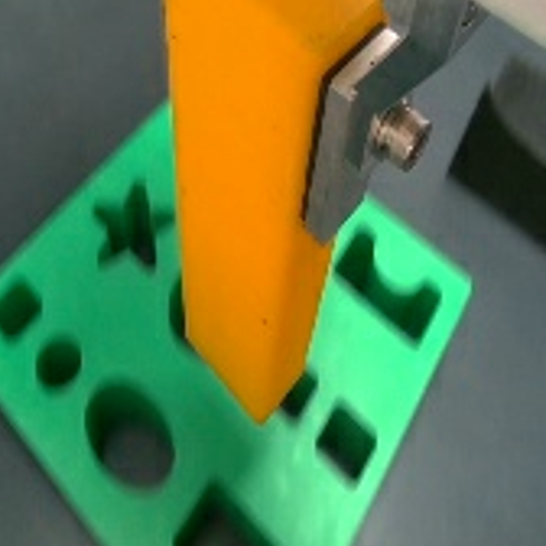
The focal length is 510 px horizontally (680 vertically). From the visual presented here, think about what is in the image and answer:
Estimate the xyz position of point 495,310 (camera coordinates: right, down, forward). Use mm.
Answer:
(163, 20, 393)

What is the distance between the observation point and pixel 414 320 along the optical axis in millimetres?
357

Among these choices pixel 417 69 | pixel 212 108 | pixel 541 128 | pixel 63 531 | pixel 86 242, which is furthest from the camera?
pixel 541 128

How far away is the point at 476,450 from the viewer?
0.35 meters

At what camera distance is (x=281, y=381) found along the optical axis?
20.8cm

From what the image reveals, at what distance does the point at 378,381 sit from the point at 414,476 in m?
0.07

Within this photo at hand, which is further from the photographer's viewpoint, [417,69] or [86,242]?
[86,242]

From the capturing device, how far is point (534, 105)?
1.509 ft

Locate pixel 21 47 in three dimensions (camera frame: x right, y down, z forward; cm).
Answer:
(-18.2, -12.3, 34.7)

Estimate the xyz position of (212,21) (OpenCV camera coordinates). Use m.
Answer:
(-0.014, -0.044, 0.115)

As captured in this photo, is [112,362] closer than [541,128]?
Yes

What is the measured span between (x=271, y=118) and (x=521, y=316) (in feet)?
1.09

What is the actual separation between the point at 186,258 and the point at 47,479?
183mm

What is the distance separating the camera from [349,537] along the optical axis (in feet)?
0.87

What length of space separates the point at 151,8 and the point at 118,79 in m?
0.06

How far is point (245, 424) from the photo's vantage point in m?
0.28

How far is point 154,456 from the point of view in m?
0.32

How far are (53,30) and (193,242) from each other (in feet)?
0.85

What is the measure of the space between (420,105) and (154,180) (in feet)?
0.87

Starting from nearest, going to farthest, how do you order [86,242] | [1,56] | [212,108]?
[212,108], [86,242], [1,56]

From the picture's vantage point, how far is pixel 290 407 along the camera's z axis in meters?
0.34

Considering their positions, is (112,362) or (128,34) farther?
(128,34)

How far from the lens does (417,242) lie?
13.62 inches
